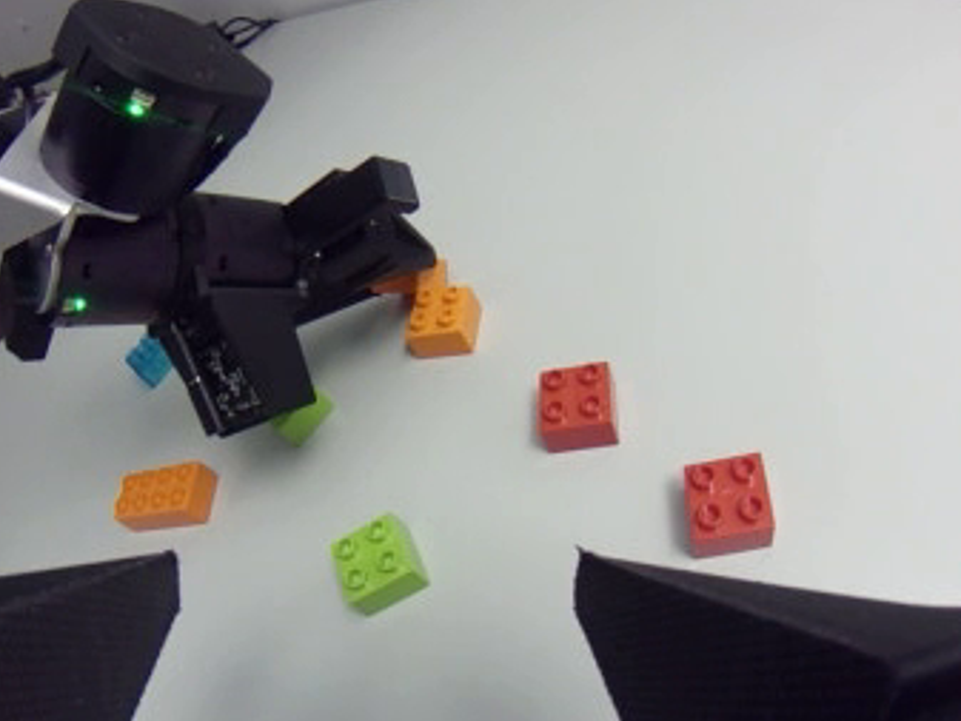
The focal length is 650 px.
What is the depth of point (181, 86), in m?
0.169
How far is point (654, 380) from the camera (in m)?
0.272
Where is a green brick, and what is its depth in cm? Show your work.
Location: (383, 574)
Opposite edges: (341, 585), (413, 545)
Apparent span = sqrt((413 - 341)^2 + (585 - 545)^2) = 82 px
Actual span: about 3.5 cm
Distance = focal length * actual span / apparent span = 650 * 3.5 / 82 = 27.7 cm
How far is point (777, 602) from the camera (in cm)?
6.2
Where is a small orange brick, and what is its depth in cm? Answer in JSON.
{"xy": [166, 494], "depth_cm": 35.2}
